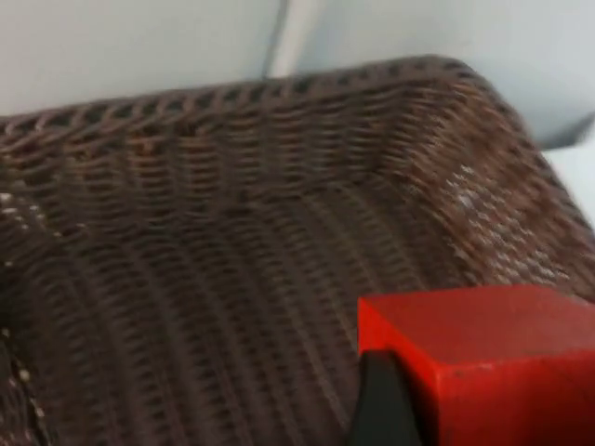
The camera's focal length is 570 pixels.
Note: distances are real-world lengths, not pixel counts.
The Euclidean distance from point column 244, row 136 to point column 406, row 72 measures 0.091 m.
Measured from the camera, the closer of point column 389, row 84 and point column 521, row 375 is point column 521, row 375.
Point column 406, row 72 has a depth from the camera of 0.286 m.
Ranking point column 220, row 175 and point column 17, row 384 by depth, the farther comes out as point column 220, row 175.
